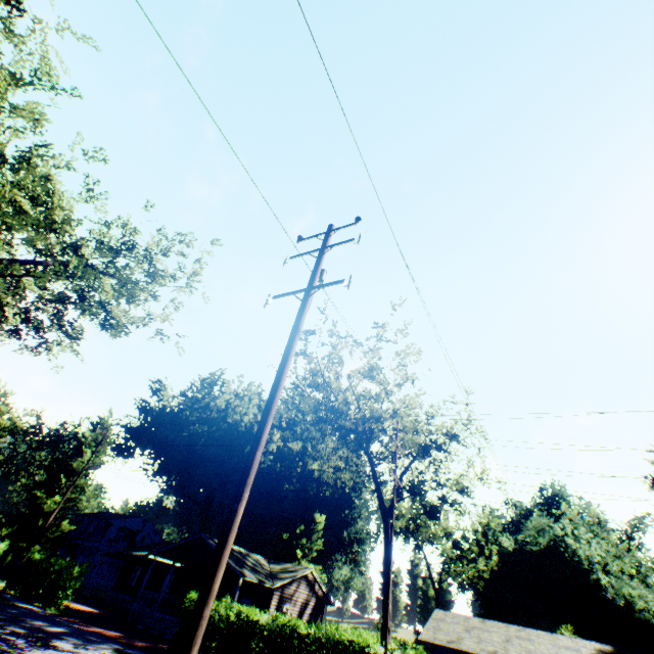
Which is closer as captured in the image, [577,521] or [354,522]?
[577,521]

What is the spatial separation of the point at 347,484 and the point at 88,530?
140ft

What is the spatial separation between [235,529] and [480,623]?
33.1 meters

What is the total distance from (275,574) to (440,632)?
1438cm

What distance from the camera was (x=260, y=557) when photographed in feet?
111

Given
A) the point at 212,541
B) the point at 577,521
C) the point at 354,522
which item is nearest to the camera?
the point at 212,541

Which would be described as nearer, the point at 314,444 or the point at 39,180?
the point at 39,180

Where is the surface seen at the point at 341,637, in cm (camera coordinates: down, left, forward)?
(1403, -67, 1479)

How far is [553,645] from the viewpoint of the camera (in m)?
23.3

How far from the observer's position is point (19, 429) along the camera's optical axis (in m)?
52.0

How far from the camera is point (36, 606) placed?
22.5m

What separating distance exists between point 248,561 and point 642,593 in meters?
42.7

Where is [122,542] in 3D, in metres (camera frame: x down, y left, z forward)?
(34.74, 33.09, 52.81)

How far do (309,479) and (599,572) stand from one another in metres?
40.3

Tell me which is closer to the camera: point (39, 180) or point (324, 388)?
point (39, 180)

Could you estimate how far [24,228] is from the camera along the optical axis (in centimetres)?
1348

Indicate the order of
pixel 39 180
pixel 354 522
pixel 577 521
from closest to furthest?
pixel 39 180
pixel 577 521
pixel 354 522

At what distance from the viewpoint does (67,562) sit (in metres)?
24.8

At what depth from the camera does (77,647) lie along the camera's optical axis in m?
15.6

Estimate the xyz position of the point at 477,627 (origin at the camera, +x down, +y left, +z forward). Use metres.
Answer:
(23.53, -11.78, 25.56)

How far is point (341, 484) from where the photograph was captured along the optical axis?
55062 millimetres

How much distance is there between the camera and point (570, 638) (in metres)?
24.5

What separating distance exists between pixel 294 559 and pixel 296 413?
73.6 ft
